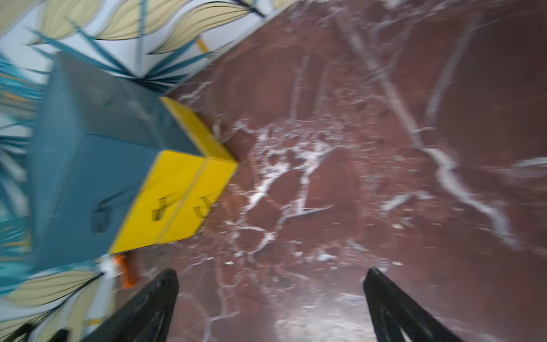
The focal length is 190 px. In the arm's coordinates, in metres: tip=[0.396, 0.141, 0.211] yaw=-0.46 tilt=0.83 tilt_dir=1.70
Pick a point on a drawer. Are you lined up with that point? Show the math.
Drawer: at (104, 148)
Going straight down, the gripper lands at: (345, 234)
Error right in the picture ≈ -0.180 m
Error up in the picture ≈ 0.085 m
Picture right, in the arm's axes = (cos(yaw), sin(yaw)) = (cos(-0.46), sin(-0.46)) = (0.896, -0.444)
Picture up, in the arm's axes = (-sin(yaw), cos(yaw)) = (0.444, 0.896)
Move = error right × picture right + error up × picture up = -0.180 × (0.896, -0.444) + 0.085 × (0.444, 0.896) = (-0.124, 0.156) m
New position = tip + move = (0.396, 0.141) + (-0.124, 0.156) = (0.272, 0.297) m
Length of the move = √((-0.124)² + 0.156²) = 0.199 m
Lined up (within 0.02 m)? 0.199 ≥ 0.02, so no
